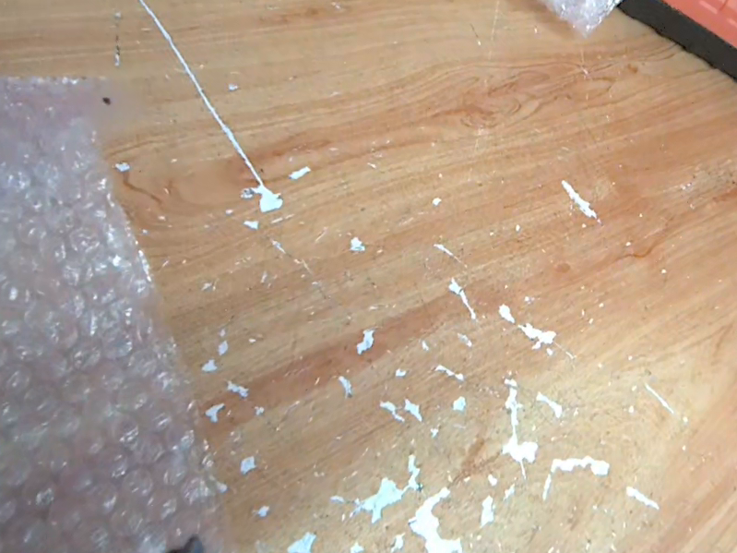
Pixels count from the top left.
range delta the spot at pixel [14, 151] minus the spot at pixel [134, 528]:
4 centimeters
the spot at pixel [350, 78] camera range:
34 centimeters
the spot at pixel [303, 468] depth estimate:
26 centimeters
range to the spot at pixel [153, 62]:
31 centimeters
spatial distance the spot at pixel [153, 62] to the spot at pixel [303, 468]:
19 centimeters
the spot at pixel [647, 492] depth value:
28 centimeters
